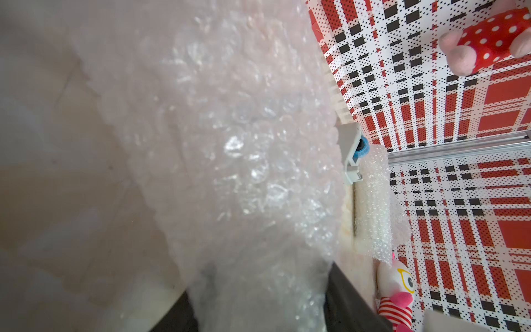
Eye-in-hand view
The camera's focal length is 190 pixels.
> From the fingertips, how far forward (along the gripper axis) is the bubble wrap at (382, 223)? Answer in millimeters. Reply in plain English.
Moving straight along its axis, the tool tip reaches the level of the bubble wrap at (382, 223) after 231 mm.
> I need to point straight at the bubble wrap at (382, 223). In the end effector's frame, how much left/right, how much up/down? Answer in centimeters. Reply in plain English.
Aligning the claw with the bubble wrap at (382, 223) in the gripper's own frame takes 24.1 cm right and 18.9 cm down.
